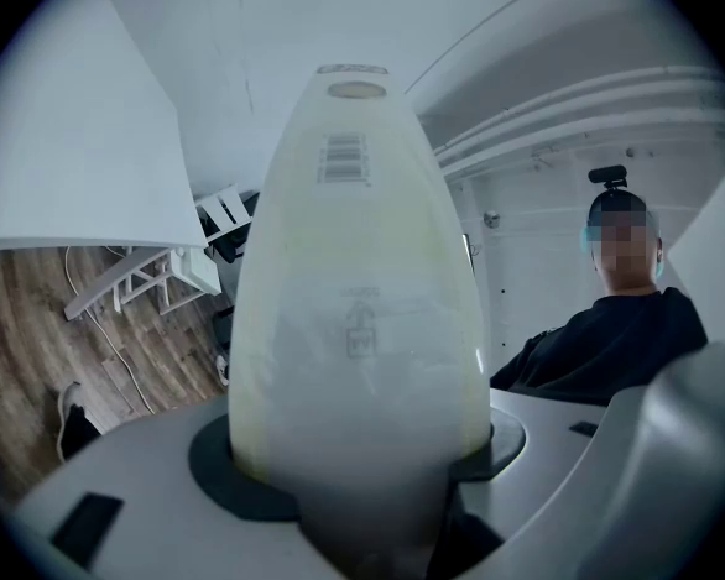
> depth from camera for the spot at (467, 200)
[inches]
It's roughly 94.3 in from the lens.
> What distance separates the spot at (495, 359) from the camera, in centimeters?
292.2 cm.
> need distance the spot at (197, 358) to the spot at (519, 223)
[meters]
Looks like 3.747 m.
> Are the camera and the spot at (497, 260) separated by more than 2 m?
yes
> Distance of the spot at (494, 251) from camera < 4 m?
yes
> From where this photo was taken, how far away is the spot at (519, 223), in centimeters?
Roughly 197.2 cm.
